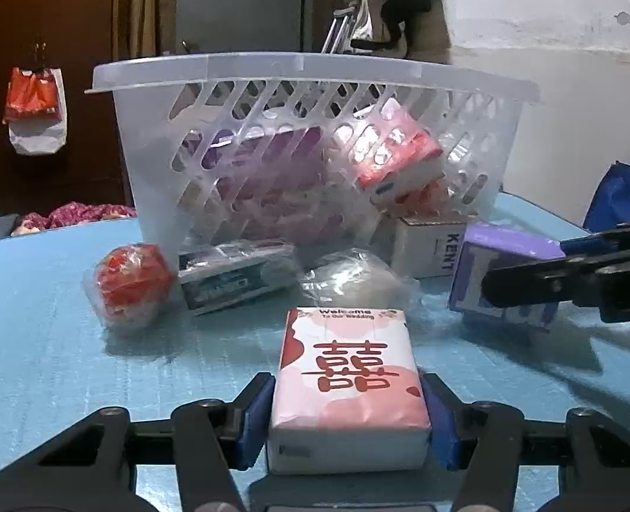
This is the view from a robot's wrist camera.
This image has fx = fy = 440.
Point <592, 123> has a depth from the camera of 74.0 cm.
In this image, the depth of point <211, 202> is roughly 24.7 cm.
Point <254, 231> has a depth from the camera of 26.2 cm.
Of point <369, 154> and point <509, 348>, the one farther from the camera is point <369, 154>.
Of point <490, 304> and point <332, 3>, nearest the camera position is point <490, 304>.
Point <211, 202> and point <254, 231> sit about 3.2 cm from each other.
